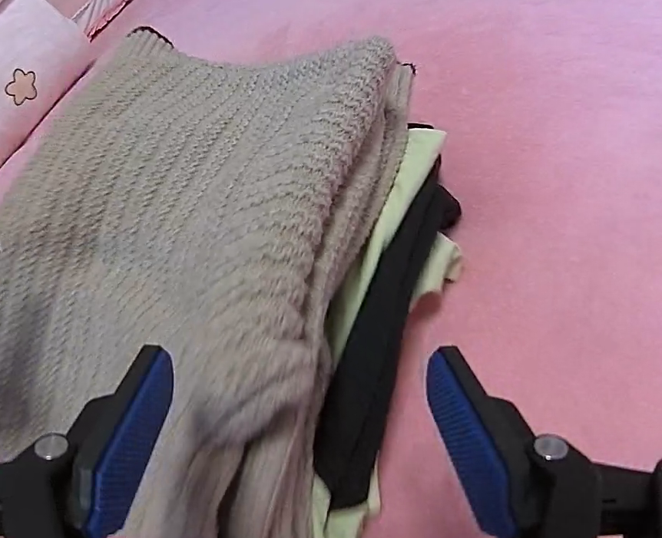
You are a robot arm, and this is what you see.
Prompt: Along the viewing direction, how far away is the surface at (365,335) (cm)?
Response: 19.9 centimeters.

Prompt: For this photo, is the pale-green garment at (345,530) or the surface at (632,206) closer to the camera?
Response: The pale-green garment at (345,530).

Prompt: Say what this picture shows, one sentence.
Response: A gripper's two blue-padded fingers are over a stack of folded clothes on a pink, bed-like surface, with a beige knit on top.

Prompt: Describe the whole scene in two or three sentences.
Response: A pile of folded clothes sits on a soft pink surface that looks like a bed, with a chunky beige knit on top and pale green and black fabric sticking out underneath. Two black gripper fingers with blue ribbed pads reach in from the bottom edge. Part of a light pink pillow shows at the top left.

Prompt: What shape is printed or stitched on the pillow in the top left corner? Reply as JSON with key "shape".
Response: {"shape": "star"}

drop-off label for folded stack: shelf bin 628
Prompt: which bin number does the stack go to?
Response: bin 628

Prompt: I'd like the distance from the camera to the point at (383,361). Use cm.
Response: 19.8 centimeters.

